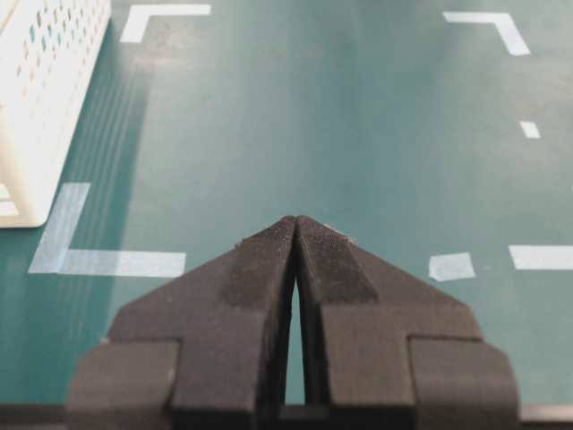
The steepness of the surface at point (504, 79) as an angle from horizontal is 0 deg.
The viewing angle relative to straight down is 42 deg.
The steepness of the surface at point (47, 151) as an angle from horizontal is 88 deg.
